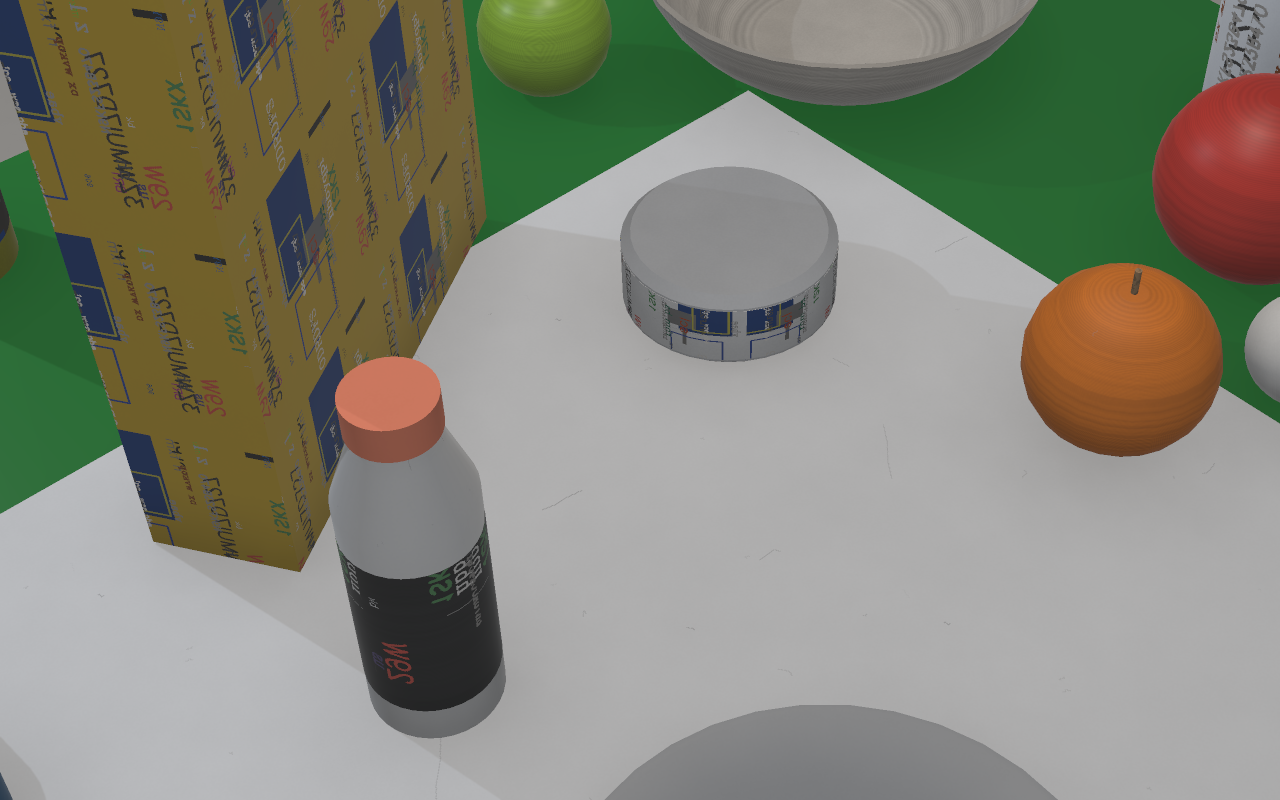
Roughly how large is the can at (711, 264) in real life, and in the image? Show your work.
True size ≈ 8.2 cm
Edge pixels: (621, 264), (836, 264)
Apparent size = 836 − 621 = 215 px
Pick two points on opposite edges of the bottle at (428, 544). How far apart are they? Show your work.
True size ≈ 4.4 cm
Edge pixels: (340, 557), (487, 536)
Apparent size = √((487 − 340)² + (557 − 536)²) = 148 px
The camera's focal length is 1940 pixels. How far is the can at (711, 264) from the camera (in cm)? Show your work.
Distance from the camera = focal length × true size / apparent size = 1940 × 8.2 / 215 = 74.0 cm
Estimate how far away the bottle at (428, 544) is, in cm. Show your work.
Distance from the camera = focal length × true size / apparent size = 1940 × 4.4 / 148 = 57.7 cm
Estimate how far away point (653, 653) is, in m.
0.652
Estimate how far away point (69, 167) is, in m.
0.568
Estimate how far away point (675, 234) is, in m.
0.750
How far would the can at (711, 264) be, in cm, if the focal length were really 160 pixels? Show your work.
Distance from the camera = focal length × true size / apparent size = 160 × 8.2 / 215 = 6.1 cm
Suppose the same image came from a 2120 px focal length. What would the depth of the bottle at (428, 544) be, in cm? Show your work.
Distance from the camera = focal length × true size / apparent size = 2120 × 4.4 / 148 = 63.0 cm
